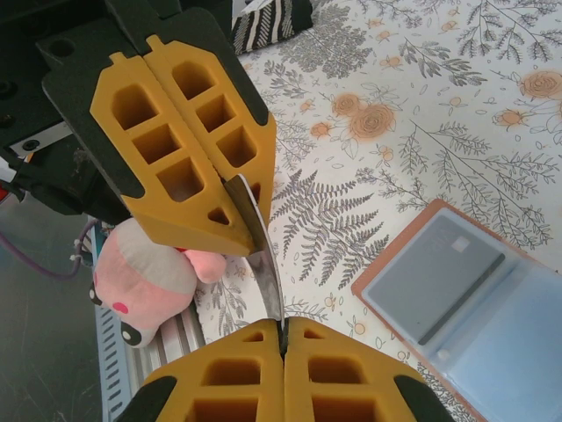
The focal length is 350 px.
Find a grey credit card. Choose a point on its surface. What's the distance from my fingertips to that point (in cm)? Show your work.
Where the fingertips would meet: pixel (284, 336), depth ≈ 9.4 cm
Grey credit card: pixel (445, 263), depth ≈ 25.3 cm
Ahead = object depth - fingertip depth = 25.3 - 9.4 = 15.9 cm
Right of the fingertips ≈ 12.0 cm
Down from the fingertips ≈ 0.5 cm
Straight-line distance = √(ahead² + right² + down²) = √(15.9² + 12.0² + 0.5²) = 19.9 cm
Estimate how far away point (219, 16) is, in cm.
13.5
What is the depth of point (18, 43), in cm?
9.1
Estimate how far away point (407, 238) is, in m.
0.278
